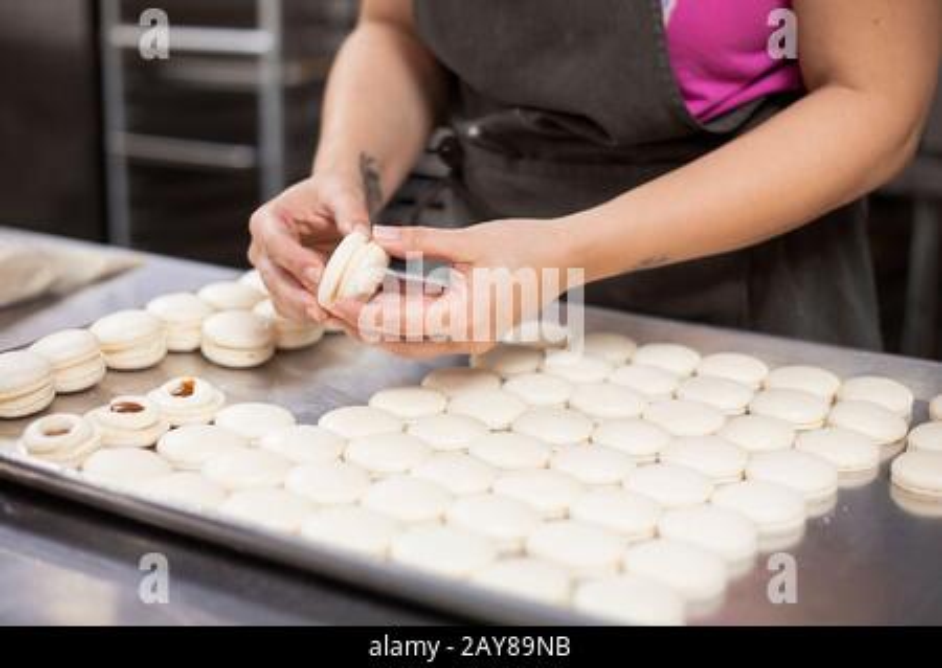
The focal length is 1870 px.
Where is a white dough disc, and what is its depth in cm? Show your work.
Position in the image: (631, 602)
Edges: (574, 595), (683, 608)
Size in pixels = sqrt((683 - 574)^2 + (608 - 595)^2) = 110 px
Actual size: about 4.9 cm
Depth = focal length * actual size / size in pixels = 1870 * 4.9 / 110 = 83.3 cm
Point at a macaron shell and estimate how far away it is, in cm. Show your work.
Position in the image: (338, 266)
Edges: (321, 304), (356, 233)
Size in pixels = sqrt((356 - 321)^2 + (304 - 233)^2) = 79 px
Actual size: about 4.3 cm
Depth = focal length * actual size / size in pixels = 1870 * 4.3 / 79 = 101.8 cm
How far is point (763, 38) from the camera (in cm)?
109.9
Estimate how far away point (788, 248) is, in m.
1.179
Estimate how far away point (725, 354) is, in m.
1.109
